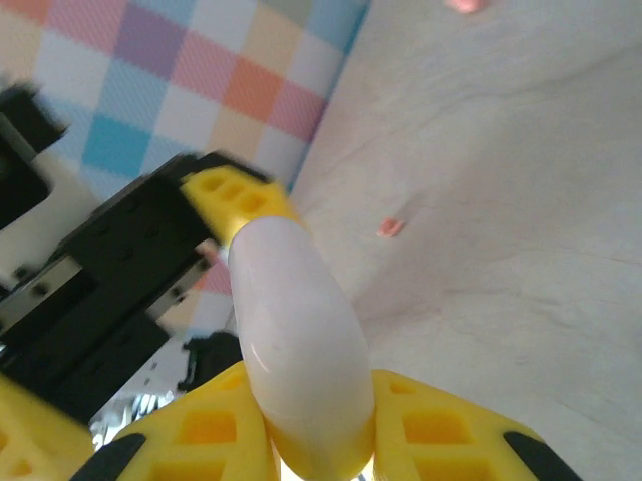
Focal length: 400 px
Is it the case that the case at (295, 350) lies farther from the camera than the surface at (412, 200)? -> no
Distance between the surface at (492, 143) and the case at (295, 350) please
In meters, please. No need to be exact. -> 0.36 m
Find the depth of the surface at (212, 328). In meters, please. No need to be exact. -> 0.83 m
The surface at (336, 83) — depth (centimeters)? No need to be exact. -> 74 cm
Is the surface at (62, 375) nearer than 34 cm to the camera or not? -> yes
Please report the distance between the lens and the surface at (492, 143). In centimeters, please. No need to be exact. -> 36 cm
